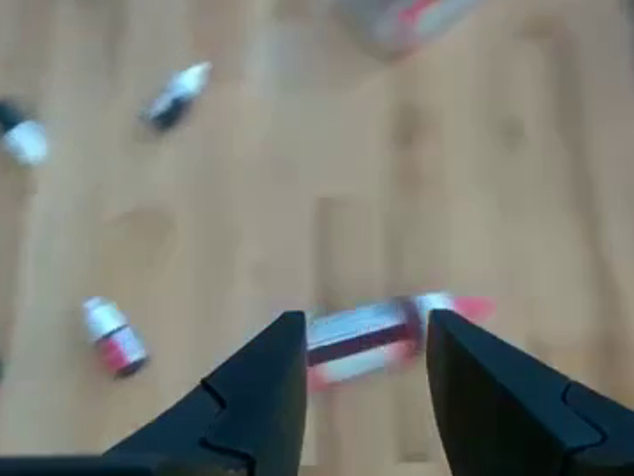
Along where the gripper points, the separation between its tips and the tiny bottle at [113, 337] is 17.7 cm.
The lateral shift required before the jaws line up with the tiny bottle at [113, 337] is 12.5 cm to the left.
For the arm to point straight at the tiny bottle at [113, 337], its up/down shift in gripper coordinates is 10.2 cm down.
